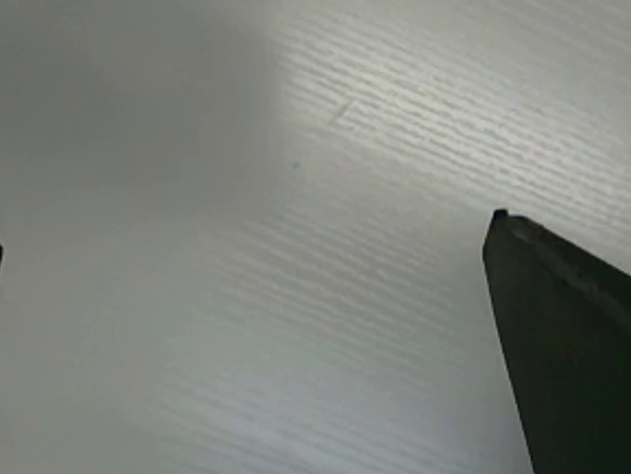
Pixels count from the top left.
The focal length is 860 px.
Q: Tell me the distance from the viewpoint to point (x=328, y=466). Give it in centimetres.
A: 30.9 centimetres
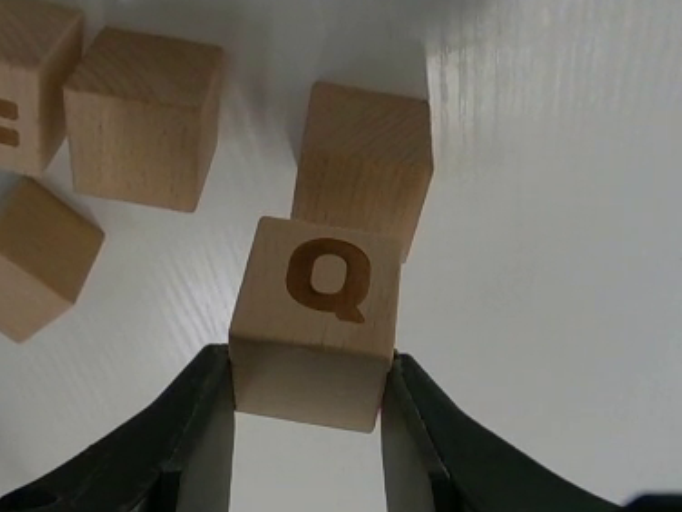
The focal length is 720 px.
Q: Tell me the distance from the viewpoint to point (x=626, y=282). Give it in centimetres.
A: 21.6 centimetres
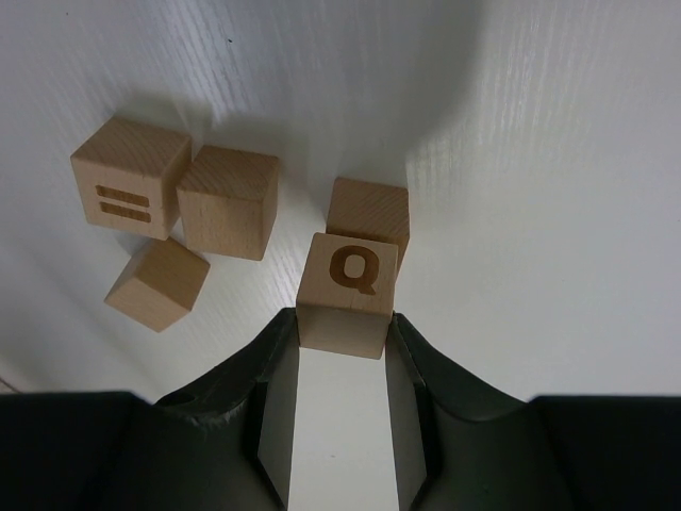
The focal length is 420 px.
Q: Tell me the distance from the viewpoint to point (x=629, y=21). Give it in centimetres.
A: 12.0 centimetres
